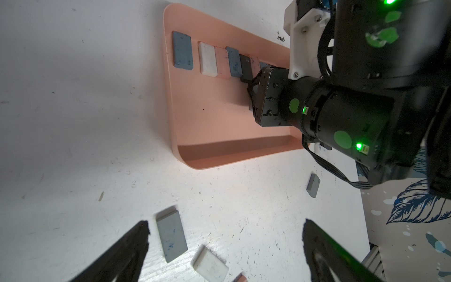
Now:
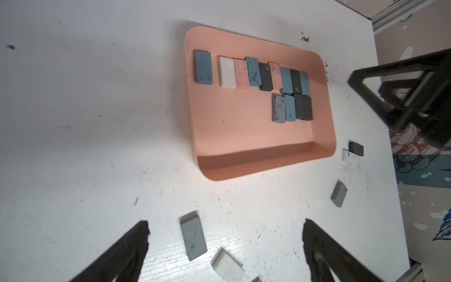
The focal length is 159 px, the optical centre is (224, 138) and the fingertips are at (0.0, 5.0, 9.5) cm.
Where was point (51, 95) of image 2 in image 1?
out of view
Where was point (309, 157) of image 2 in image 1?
[286, 148]
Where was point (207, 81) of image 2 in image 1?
[187, 65]
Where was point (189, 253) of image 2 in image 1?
[167, 253]
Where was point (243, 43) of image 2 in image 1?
[224, 31]
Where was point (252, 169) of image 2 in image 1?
[234, 158]
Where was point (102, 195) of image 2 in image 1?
[55, 189]
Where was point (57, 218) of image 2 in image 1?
out of view
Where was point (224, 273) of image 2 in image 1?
[206, 273]
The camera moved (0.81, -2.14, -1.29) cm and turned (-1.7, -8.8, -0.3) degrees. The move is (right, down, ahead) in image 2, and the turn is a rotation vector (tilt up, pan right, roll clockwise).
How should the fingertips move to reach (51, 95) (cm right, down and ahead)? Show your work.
Match in image 1: out of view, so can't triangulate
Depth ≈ 16.6 cm
Right of the camera ≈ -18.2 cm
Down from the camera ≈ -4.2 cm
From the fingertips = (right, down, depth) − fingertips = (-18.2, -4.2, 16.6) − (0.0, 5.0, 9.5) = (-18.2, -9.2, 7.1) cm
Between the fingers? no
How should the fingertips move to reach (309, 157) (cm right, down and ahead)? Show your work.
Match in image 1: (286, 148)
Lens distortion: small, but non-square pixels can throw off triangulation
Depth ≈ 28.6 cm
Right of the camera ≈ 15.3 cm
Down from the camera ≈ 3.2 cm
From the fingertips = (right, down, depth) − fingertips = (15.3, 3.2, 28.6) − (0.0, 5.0, 9.5) = (15.3, -1.8, 19.1) cm
Between the fingers? no
